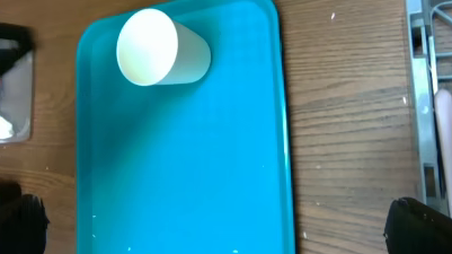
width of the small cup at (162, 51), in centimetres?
9.5 cm wide.
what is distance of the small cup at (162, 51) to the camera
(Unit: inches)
13.9 in, roughly.
